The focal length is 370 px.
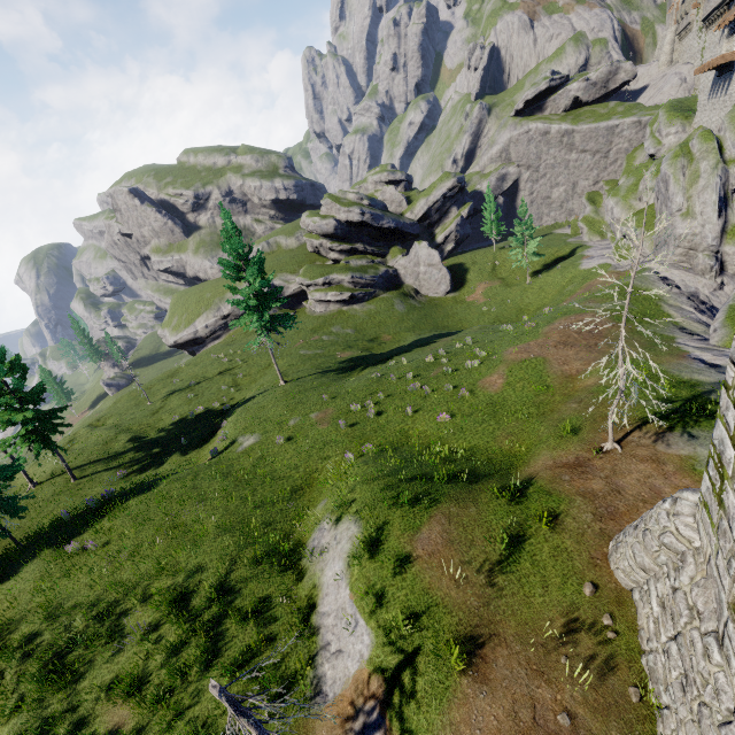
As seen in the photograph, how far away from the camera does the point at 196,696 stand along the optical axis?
1123 cm

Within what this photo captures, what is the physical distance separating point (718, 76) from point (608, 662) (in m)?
50.0

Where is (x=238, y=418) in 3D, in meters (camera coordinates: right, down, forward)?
(-10.10, 4.00, 28.73)

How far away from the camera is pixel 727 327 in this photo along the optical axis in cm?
2056

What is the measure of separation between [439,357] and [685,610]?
24320 millimetres

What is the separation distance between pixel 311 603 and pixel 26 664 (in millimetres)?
11212

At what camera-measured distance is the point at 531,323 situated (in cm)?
2770

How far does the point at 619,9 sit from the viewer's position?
76312 mm

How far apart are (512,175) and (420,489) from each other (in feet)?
236

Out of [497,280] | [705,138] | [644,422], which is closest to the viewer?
[644,422]

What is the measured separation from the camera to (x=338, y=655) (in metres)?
10.7

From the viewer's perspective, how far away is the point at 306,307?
2397 inches

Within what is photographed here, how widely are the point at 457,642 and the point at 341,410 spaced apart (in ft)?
55.3

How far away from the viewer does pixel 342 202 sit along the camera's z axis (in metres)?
56.9

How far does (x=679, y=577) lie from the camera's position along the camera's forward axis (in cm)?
733

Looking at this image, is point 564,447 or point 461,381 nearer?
point 564,447

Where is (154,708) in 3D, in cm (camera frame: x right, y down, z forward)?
(-661, 1057, 1141)

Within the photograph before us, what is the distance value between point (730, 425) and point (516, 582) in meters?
7.02

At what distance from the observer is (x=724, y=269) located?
27.4 metres

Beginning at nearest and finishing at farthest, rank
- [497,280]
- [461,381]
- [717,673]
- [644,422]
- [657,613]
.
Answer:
[717,673] < [657,613] < [644,422] < [461,381] < [497,280]

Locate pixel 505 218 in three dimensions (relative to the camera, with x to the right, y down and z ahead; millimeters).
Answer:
(27466, -29517, 72938)

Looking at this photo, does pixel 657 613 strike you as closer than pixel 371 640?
Yes

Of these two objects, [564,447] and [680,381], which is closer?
[564,447]
